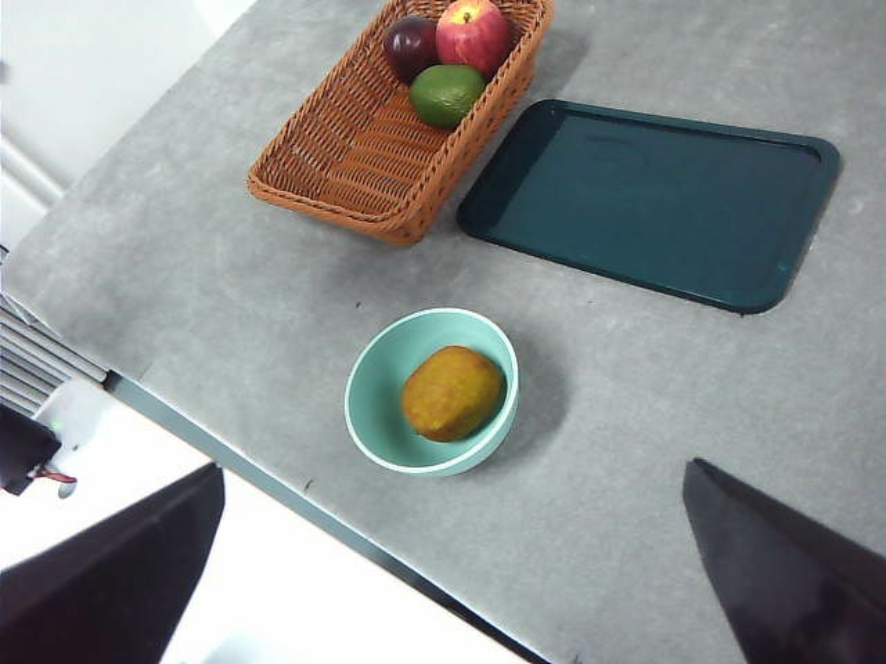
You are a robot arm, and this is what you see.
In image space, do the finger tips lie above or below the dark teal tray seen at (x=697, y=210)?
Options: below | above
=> below
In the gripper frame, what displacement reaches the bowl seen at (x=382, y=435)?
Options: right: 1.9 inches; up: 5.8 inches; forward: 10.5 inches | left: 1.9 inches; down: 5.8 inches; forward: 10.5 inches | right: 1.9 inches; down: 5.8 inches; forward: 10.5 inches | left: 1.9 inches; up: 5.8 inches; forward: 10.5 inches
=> left: 1.9 inches; down: 5.8 inches; forward: 10.5 inches
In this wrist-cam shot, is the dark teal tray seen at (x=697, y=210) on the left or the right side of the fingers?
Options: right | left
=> right
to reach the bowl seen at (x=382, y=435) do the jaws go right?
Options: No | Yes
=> No
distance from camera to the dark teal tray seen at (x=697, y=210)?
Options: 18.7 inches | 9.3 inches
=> 18.7 inches
